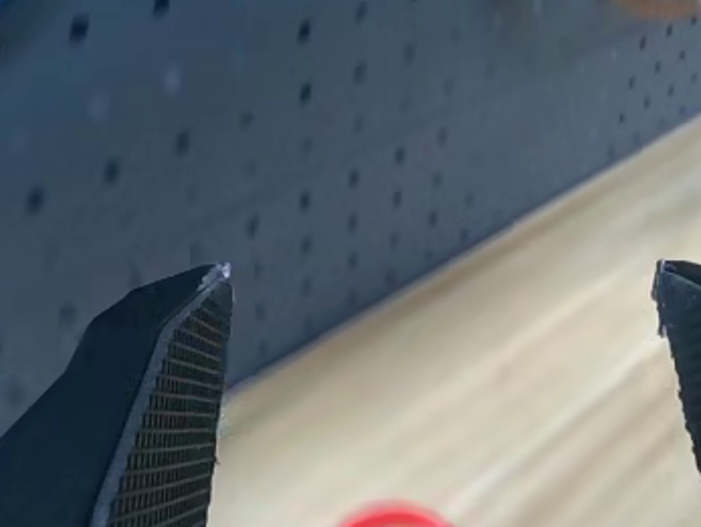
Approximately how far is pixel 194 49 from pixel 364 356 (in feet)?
0.549

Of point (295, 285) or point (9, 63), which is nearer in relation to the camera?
point (9, 63)

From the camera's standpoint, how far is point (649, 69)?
1.468ft

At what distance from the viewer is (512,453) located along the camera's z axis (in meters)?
0.324

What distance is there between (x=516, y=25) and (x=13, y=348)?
235 millimetres

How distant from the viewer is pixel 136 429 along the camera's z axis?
0.069 m

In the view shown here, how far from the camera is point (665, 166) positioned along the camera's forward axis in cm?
45.6

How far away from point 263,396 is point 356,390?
3.9 centimetres

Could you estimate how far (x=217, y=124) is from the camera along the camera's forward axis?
26.3 centimetres

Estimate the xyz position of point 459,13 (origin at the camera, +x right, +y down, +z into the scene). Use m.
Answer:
(0.043, -0.098, 0.304)

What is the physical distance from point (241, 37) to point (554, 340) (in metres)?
0.204

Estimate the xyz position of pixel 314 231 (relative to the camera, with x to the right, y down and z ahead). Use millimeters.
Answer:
(-15, -14, 339)

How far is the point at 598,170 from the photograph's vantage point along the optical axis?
46.9 centimetres

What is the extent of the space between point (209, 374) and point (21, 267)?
0.176m

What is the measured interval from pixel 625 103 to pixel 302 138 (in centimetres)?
24.0

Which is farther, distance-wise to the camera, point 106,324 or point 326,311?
point 326,311

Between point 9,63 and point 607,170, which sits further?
point 607,170

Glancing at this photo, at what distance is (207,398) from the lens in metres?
0.095

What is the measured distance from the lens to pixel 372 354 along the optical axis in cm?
35.8

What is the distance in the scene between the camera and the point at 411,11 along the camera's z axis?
0.939ft

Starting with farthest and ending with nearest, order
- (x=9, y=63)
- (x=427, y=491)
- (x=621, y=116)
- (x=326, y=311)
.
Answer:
(x=621, y=116)
(x=326, y=311)
(x=427, y=491)
(x=9, y=63)

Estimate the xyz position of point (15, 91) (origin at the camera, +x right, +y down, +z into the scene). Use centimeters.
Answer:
(-8.8, -4.6, 21.0)

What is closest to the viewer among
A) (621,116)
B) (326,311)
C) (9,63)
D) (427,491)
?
(9,63)
